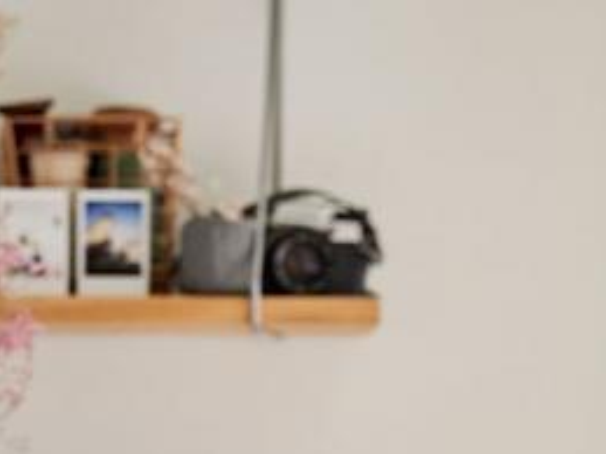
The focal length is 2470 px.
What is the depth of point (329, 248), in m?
3.586
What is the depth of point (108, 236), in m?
3.535
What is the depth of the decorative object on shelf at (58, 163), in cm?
350.6
